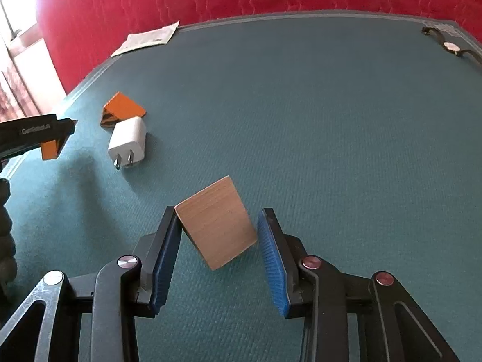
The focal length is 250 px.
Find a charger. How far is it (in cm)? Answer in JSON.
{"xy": [129, 133], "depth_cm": 21.3}
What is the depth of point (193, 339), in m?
0.10
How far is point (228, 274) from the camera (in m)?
0.13
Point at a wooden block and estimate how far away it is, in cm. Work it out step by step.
Position in the image: (216, 220)
Edges: (190, 240), (244, 209)
Apparent span = sqrt((244 - 190)**2 + (240 - 209)**2) = 62 px
Physical span ~ 3.0 cm
Distance from the camera = focal length * physical span / apparent span = 250 * 3.0 / 62 = 12.1 cm
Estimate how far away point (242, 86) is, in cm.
27.1
